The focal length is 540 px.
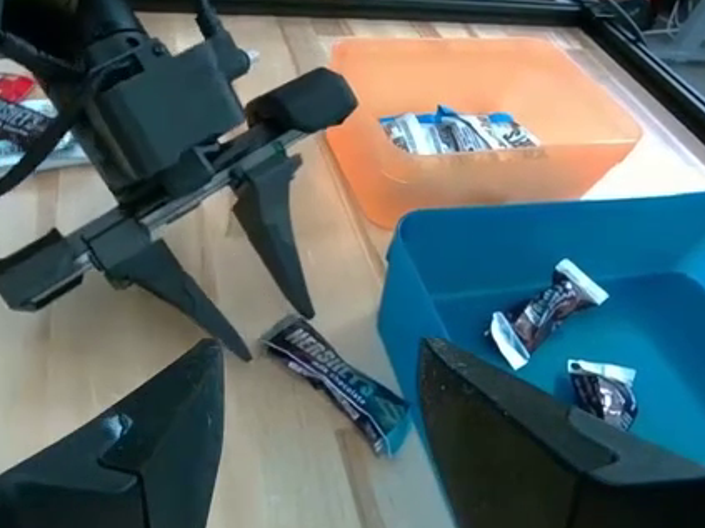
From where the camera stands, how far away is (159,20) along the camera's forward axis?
472mm

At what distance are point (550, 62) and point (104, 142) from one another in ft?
1.158

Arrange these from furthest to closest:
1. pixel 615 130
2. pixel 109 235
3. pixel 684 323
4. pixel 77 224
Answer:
pixel 615 130 → pixel 684 323 → pixel 77 224 → pixel 109 235

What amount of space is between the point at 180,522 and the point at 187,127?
0.149m

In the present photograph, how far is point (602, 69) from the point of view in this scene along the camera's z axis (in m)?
0.584

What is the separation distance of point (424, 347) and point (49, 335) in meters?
0.219

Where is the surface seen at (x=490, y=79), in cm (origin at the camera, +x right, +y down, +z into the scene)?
(10.8, -14.6, 44.9)

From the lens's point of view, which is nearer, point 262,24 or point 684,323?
point 684,323

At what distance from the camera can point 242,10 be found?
50.4cm

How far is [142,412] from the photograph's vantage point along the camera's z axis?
68 mm

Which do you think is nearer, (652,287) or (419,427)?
(419,427)

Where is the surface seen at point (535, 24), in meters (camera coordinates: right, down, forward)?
(0.197, -0.261, 0.622)

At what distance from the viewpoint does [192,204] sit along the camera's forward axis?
0.801 ft

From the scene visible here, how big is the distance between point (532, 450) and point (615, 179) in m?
0.435

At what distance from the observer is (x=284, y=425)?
25.4cm

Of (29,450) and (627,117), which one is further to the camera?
(627,117)

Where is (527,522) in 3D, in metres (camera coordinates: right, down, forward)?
(0.023, 0.034, 0.074)

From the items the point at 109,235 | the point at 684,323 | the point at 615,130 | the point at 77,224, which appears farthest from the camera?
the point at 615,130

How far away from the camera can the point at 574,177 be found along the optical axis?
0.377 metres

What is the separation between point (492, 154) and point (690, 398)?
17.6cm

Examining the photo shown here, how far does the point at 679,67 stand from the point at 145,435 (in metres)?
3.276

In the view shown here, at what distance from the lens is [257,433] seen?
0.248m

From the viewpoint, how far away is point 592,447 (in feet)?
0.227
